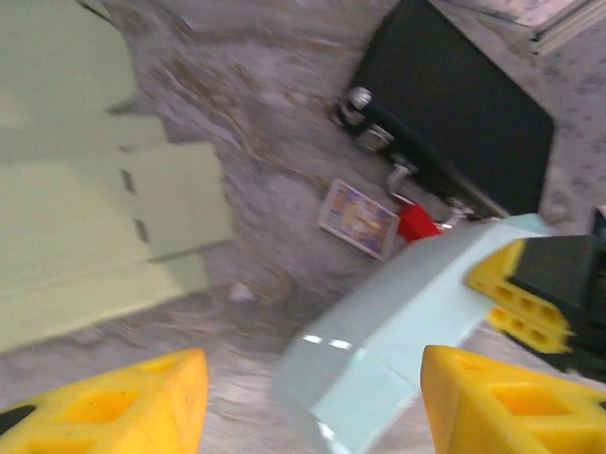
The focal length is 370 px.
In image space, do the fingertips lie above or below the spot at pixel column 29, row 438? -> above
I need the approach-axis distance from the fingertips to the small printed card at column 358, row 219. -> 0.308m
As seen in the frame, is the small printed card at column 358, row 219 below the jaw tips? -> no
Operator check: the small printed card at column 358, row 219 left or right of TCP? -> right
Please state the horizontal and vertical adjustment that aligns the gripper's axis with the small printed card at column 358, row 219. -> right by 0.051m and down by 0.099m
